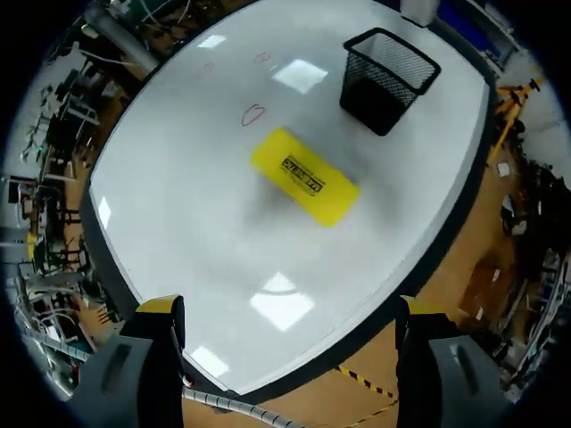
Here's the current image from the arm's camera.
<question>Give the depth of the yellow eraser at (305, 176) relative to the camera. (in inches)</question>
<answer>7.0</answer>
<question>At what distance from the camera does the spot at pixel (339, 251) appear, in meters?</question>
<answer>0.195</answer>
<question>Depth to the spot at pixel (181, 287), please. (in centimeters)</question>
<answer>21.9</answer>
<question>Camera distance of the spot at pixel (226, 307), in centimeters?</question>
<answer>21.0</answer>
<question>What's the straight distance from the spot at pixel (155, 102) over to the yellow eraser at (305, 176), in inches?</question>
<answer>13.0</answer>
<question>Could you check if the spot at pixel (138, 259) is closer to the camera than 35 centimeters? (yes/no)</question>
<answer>yes</answer>
